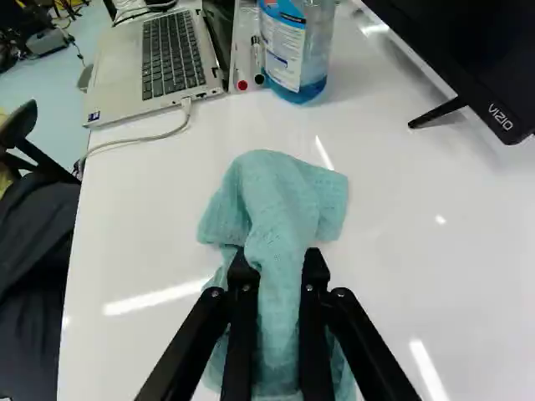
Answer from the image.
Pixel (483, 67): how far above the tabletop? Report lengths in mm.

76 mm

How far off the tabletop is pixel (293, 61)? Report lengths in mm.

59 mm

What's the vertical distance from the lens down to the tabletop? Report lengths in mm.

206 mm

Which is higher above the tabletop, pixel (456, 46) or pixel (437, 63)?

pixel (456, 46)

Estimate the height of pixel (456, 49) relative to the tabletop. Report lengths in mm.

72 mm

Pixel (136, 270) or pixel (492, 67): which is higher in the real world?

pixel (492, 67)

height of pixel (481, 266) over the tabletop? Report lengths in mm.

0 mm

